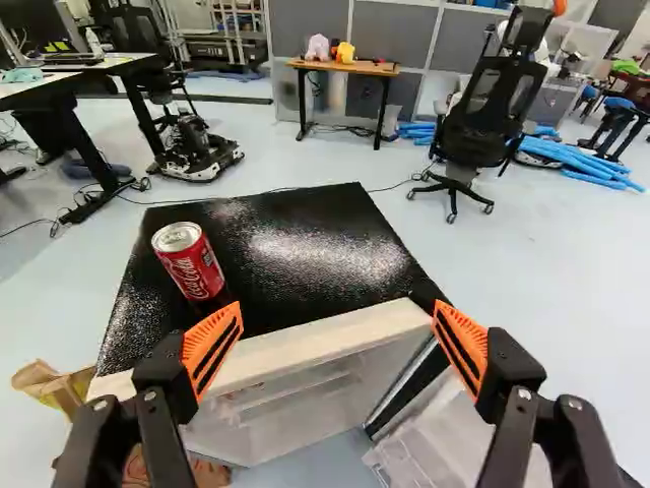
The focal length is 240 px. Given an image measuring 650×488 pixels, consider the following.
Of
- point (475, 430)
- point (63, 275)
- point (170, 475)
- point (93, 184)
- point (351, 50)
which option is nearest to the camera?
point (170, 475)

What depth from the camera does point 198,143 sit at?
1.992m

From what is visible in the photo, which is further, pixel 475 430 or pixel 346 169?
pixel 346 169

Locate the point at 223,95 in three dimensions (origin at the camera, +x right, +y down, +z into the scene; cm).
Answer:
(-171.1, -245.1, 369.5)

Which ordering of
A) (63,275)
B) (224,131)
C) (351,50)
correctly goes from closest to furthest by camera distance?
(63,275) → (351,50) → (224,131)

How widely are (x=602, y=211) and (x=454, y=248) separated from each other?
159.1 centimetres

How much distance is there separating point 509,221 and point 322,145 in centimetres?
193.6

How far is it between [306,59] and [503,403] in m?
2.974

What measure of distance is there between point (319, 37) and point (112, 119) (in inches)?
107.54

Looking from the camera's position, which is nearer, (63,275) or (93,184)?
(63,275)

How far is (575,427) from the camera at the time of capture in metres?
0.089

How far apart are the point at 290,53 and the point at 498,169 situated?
250.9 centimetres

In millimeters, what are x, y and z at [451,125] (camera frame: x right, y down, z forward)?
(787, -875, 1638)

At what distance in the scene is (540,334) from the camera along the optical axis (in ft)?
4.061

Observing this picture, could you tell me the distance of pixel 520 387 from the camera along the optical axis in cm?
10.7

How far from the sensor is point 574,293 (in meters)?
1.432

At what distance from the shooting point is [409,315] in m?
0.350

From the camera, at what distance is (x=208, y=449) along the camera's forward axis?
47.5 cm

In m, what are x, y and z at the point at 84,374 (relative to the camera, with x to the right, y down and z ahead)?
(-0.810, 0.387, 0.759)

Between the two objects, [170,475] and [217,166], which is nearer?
[170,475]

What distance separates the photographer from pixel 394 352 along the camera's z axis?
1.290 feet

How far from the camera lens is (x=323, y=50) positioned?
2.242 m

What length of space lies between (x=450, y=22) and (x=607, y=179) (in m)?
2.192
